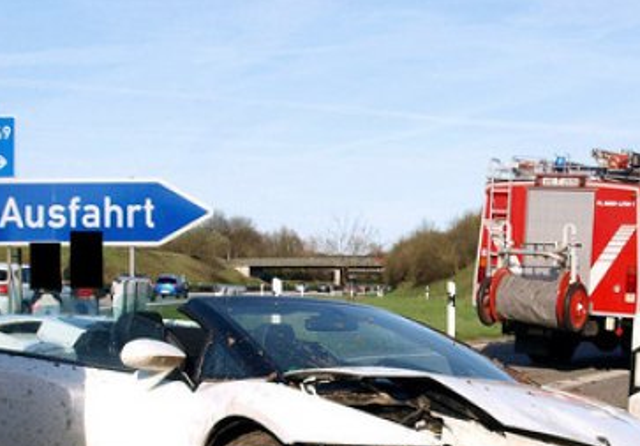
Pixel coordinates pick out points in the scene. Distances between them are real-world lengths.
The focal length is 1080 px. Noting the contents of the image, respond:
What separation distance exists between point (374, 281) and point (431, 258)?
6.90 metres

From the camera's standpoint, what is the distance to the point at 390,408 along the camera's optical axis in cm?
396

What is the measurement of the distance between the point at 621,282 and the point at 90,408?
11.1m

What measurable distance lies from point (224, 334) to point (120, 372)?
51cm

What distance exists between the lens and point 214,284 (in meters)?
61.0

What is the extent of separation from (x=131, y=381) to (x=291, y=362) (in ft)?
2.41

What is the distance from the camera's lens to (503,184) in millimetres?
15625

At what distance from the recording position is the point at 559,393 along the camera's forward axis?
4.72 metres

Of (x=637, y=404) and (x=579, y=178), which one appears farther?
(x=579, y=178)

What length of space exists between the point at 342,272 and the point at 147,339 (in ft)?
201

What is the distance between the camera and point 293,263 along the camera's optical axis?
72164 mm

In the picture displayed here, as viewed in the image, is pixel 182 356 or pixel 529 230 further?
pixel 529 230

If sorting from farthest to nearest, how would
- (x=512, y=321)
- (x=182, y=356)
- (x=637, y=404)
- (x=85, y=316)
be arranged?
(x=512, y=321) > (x=637, y=404) > (x=85, y=316) > (x=182, y=356)

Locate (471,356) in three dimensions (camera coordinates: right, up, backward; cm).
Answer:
(71, -63, -508)

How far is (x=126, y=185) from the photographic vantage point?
7661 millimetres

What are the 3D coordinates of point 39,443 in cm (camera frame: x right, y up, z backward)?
(-124, -98, -469)

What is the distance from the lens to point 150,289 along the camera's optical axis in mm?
6778

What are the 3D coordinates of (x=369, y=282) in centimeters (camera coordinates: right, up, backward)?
(297, -363, -6533)

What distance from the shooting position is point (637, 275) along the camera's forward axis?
14344mm

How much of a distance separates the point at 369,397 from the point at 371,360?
25.2 inches

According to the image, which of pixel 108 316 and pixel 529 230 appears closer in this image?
pixel 108 316

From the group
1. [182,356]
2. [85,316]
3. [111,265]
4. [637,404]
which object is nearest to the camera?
[182,356]

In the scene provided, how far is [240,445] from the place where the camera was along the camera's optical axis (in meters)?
4.04
